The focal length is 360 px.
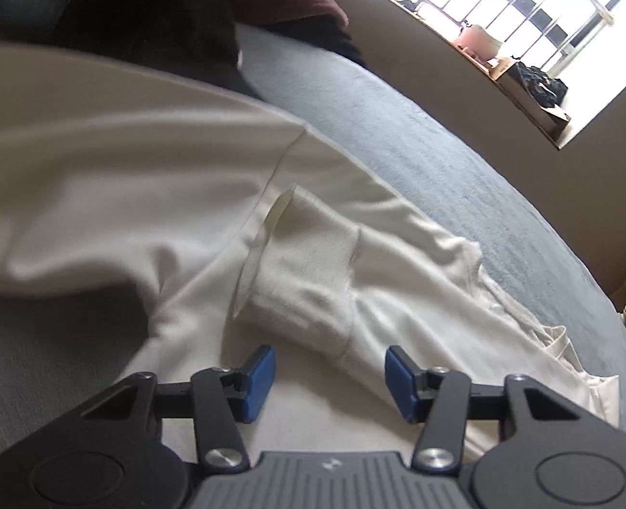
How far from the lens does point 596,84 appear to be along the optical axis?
3.602 ft

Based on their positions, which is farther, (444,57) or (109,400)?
(444,57)

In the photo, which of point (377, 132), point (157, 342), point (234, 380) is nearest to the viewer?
point (234, 380)

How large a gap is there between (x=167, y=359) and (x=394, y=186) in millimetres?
283

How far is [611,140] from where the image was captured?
3.370 feet

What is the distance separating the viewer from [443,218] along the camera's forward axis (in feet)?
1.224

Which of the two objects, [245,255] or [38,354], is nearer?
[38,354]

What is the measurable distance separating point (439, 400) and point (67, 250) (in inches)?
6.07

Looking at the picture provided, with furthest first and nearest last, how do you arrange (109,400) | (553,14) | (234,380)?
(553,14) > (234,380) > (109,400)

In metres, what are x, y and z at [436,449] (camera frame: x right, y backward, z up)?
(0.025, -0.062, -0.039)

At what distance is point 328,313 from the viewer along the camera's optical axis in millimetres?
183

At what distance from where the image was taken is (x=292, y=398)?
160 mm

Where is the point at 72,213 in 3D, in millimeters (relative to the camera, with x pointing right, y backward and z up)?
(-115, -144, 21)

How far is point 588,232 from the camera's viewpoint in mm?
1246

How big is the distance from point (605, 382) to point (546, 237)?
0.364 metres

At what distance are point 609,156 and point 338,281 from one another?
153.3cm

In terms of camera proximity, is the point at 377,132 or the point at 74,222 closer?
the point at 74,222

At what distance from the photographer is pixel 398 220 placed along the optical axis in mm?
293

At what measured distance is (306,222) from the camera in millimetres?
214

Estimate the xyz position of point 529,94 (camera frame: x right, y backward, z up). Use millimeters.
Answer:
(885, -1185, 677)

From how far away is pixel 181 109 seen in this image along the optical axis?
19.5 cm

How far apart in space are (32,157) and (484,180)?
2.086 ft
